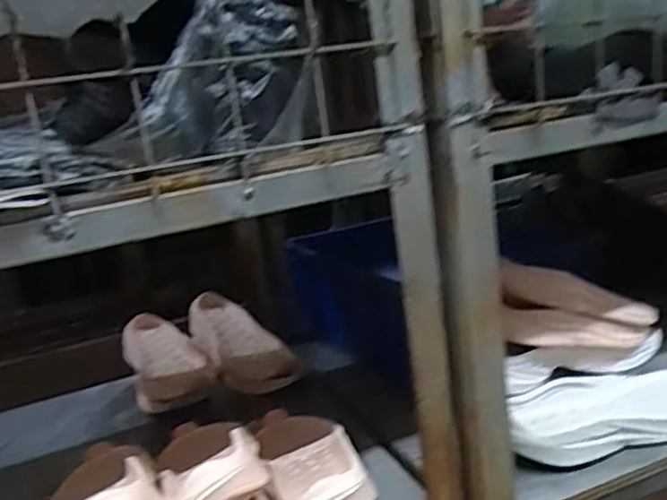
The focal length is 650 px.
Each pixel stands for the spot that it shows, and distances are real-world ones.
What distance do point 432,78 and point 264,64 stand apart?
0.14 m

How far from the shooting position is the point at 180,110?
1.615 ft

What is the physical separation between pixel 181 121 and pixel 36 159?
0.11 m

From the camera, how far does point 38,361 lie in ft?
5.76

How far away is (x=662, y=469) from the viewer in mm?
713

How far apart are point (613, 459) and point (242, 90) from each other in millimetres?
571

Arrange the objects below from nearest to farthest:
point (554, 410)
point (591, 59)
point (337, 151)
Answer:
point (337, 151) → point (591, 59) → point (554, 410)

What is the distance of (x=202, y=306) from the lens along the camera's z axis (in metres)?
1.17

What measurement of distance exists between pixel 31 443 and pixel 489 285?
755mm

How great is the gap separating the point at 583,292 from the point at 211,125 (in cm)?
55.4

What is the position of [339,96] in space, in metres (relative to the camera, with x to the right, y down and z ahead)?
(0.006, -0.149, 0.629)

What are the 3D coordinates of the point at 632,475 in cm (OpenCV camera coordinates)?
(32.5, 24.5, 70.5)

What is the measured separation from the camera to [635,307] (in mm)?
841

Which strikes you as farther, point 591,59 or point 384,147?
point 591,59

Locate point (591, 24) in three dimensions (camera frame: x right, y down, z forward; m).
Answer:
(0.228, -0.199, 0.572)

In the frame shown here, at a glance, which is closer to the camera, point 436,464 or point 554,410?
point 436,464

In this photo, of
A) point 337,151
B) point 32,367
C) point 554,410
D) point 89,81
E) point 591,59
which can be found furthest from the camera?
point 32,367

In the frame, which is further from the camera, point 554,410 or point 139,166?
point 554,410

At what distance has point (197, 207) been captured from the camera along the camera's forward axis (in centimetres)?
47.9

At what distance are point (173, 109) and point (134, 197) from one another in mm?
73

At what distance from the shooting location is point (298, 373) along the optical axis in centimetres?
97.0

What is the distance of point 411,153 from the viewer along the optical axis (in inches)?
20.97

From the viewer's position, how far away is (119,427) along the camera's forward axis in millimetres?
969
